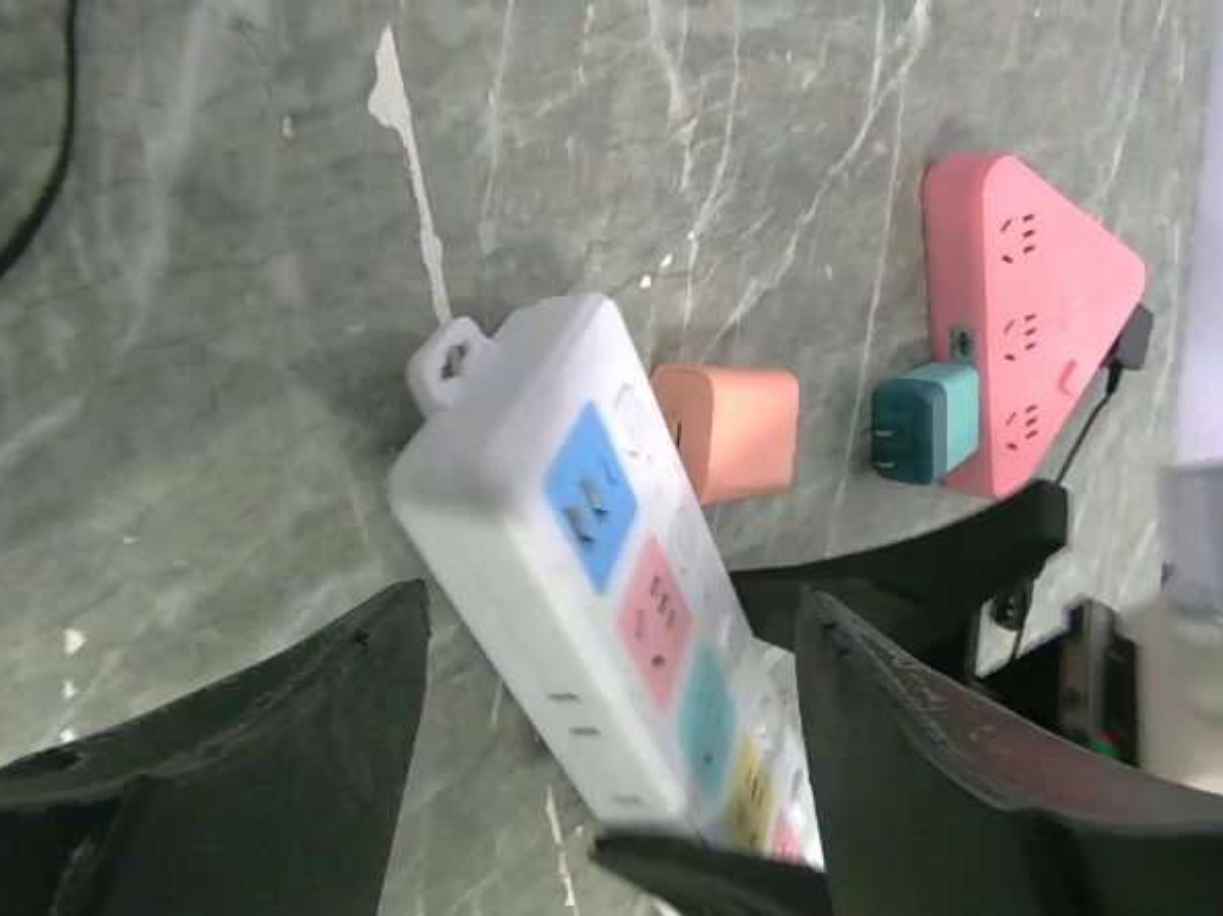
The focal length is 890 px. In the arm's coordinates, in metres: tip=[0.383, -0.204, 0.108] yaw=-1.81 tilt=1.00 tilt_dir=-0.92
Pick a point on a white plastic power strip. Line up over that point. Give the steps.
White plastic power strip: pixel (544, 505)
Spot straight below the gripper: (467, 557)
Offset right in the picture ≈ 0.014 m
Offset up in the picture ≈ 0.011 m
Picture right, in the arm's axes = (cos(yaw), sin(yaw)) = (cos(-1.81), sin(-1.81)) = (-0.237, -0.972)
Picture up, in the arm's axes = (-sin(yaw), cos(yaw)) = (0.972, -0.237)
Move = offset right × picture right + offset up × picture up = 0.014 × (-0.237, -0.972) + 0.011 × (0.972, -0.237) = (0.007, -0.016) m
Goal = tip + move = (0.383, -0.204) + (0.007, -0.016) = (0.390, -0.220) m
Distance to move = √(0.007² + (-0.016)²) = 0.017 m
Lined up before the move (within 0.02 m)? 0.017 < 0.02, so yes
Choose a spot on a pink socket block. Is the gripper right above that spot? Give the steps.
Pink socket block: pixel (731, 406)
Spot straight below the gripper: (467, 557)
Offset right in the picture ≈ 0.106 m
Offset up in the picture ≈ 0.025 m
Picture right, in the arm's axes = (cos(yaw), sin(yaw)) = (cos(-1.81), sin(-1.81)) = (-0.237, -0.972)
Picture up, in the arm's axes = (-sin(yaw), cos(yaw)) = (0.972, -0.237)
Move = offset right × picture right + offset up × picture up = 0.106 × (-0.237, -0.972) + 0.025 × (0.972, -0.237) = (-0.001, -0.109) m
Goal = tip + move = (0.383, -0.204) + (-0.001, -0.109) = (0.382, -0.313) m
Distance to move = √((-0.001)² + (-0.109)²) = 0.109 m
Lined up (within 0.02 m)? 0.109 ≥ 0.02, so no
